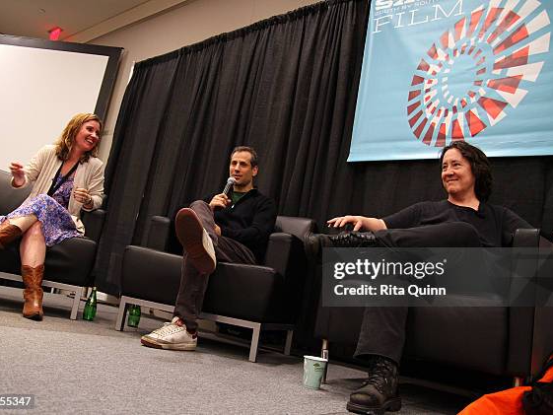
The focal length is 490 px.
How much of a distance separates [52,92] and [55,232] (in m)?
2.86

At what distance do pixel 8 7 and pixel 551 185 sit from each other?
19.9 ft

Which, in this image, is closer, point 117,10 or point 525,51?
point 525,51

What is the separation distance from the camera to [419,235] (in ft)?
5.62

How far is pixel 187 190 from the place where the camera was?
3889 mm

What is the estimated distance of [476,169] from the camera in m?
2.23

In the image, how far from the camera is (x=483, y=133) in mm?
2501

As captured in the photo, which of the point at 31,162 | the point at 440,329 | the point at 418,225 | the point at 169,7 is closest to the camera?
the point at 440,329

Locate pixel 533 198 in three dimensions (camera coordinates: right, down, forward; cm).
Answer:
(118, -4, 229)

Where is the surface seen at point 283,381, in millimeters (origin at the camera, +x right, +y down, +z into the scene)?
(25, 638, 1805)

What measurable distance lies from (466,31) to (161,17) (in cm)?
332

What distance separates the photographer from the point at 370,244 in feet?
5.63

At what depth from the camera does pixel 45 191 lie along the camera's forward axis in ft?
8.95

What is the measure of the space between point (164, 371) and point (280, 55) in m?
2.58

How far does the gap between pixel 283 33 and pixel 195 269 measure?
83.8 inches

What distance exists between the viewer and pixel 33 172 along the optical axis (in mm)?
2780

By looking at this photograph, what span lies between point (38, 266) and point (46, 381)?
1357mm

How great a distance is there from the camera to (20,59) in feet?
15.8

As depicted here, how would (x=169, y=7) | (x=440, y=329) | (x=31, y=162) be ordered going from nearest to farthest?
(x=440, y=329) → (x=31, y=162) → (x=169, y=7)

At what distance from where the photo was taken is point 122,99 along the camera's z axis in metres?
4.99

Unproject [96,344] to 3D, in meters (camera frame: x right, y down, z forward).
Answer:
(-0.69, 0.52, 1.88)

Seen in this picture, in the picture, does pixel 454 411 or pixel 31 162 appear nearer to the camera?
pixel 454 411
